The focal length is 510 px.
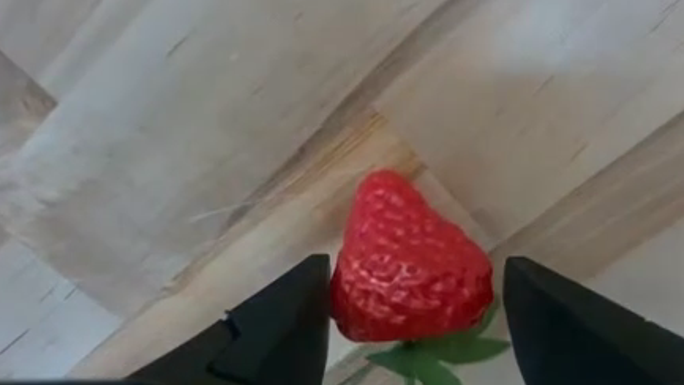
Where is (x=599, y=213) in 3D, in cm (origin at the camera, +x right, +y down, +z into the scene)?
(6.6, 0.5, 12.7)

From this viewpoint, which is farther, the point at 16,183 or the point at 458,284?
the point at 16,183

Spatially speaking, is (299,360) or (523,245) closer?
(299,360)

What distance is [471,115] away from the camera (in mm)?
124

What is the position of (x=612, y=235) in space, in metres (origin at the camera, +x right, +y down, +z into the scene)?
(0.070, 0.011, 0.129)

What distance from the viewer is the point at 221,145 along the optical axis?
13.3 centimetres

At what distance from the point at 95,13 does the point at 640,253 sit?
0.493 ft

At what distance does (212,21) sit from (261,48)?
13 millimetres

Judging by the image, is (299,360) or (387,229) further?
(387,229)

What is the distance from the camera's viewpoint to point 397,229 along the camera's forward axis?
0.11 metres

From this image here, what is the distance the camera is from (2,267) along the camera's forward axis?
149 millimetres

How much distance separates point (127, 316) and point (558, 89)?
13.2cm

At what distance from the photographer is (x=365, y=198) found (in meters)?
0.12

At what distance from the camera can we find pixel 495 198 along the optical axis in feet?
0.42

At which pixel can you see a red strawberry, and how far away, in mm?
(406, 275), 101 mm

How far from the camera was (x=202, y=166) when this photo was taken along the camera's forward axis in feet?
0.44

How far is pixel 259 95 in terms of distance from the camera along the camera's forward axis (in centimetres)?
12.8
